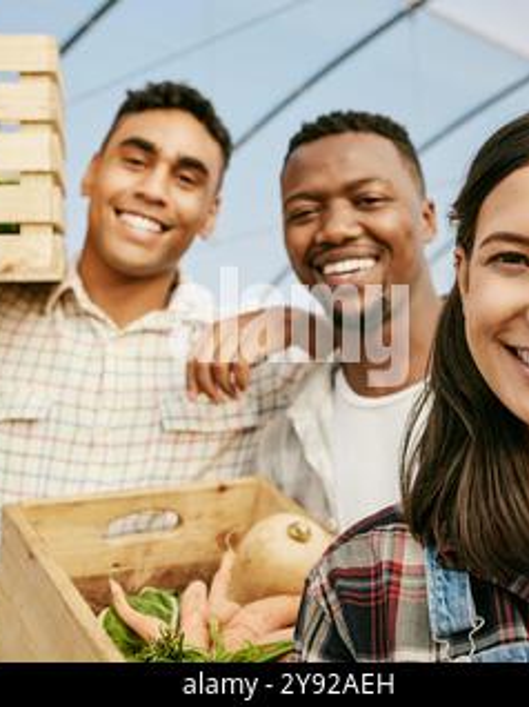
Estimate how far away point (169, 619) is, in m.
1.182
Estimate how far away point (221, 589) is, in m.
1.268
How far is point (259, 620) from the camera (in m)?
1.210
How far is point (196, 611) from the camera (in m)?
1.237
